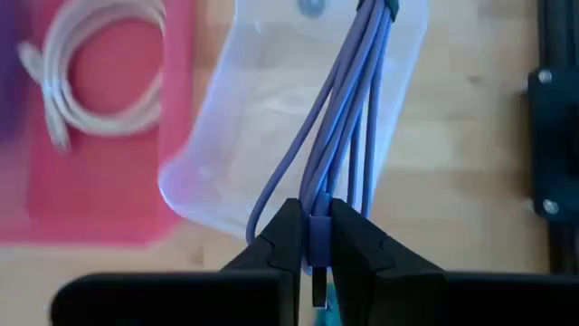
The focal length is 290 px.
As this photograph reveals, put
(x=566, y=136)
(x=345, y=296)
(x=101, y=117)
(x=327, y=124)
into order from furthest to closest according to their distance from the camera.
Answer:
1. (x=101, y=117)
2. (x=566, y=136)
3. (x=327, y=124)
4. (x=345, y=296)

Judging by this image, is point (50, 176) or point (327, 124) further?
point (50, 176)

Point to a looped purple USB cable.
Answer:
[339,136]

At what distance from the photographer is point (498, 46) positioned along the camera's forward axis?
0.269m

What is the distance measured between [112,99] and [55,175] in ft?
0.318

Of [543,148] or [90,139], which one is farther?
[90,139]

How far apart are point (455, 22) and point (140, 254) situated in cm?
37.1

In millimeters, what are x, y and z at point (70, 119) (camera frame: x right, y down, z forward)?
(-208, -39, 278)

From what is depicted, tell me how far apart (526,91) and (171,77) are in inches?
12.86

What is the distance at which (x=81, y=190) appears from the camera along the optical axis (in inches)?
11.42

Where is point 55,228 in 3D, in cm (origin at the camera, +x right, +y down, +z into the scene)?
(-23.2, 6.7, 29.0)

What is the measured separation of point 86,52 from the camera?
295 mm

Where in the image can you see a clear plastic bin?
(262, 136)

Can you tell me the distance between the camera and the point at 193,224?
0.279 meters

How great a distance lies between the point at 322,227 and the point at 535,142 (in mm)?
242

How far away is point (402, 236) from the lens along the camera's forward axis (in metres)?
0.262

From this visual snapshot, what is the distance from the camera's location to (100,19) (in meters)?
0.289

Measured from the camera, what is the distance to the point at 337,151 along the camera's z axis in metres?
0.105

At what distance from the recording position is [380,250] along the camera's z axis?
6.8cm
